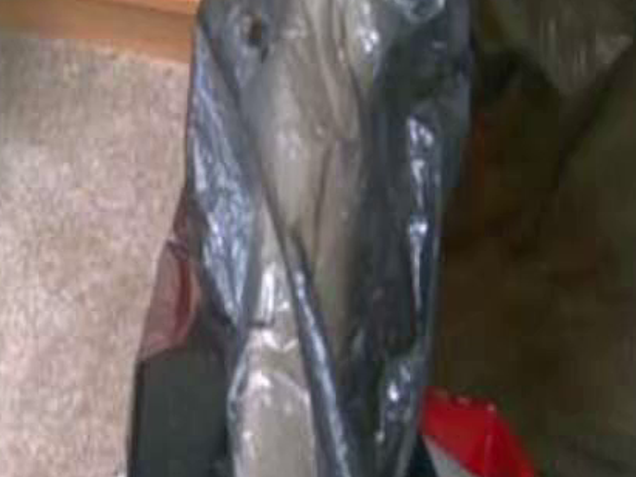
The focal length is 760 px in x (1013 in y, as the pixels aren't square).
Can you tell how far pixel column 75, row 59 is from the camera? (in centimetres) About 68.1 cm
Looking at this photo, is pixel column 5, row 3 or pixel column 48, row 363 farther from where the picture was taken? Pixel column 5, row 3
Say which is more distant from the camera: pixel column 85, row 178 or pixel column 106, row 451. Pixel column 85, row 178
the depth at pixel column 132, row 59? (in centimetres) About 67.9 cm
What's the camera's distance to pixel column 104, row 87? (in centimetres) About 66.7 cm
Pixel column 75, row 59 to pixel column 48, row 363, how far? (in centimetres) About 23.5 cm
I need the actual distance from pixel column 132, row 59 to pixel column 104, row 87, not the on-screen one. (in centimetres) About 3.3 cm
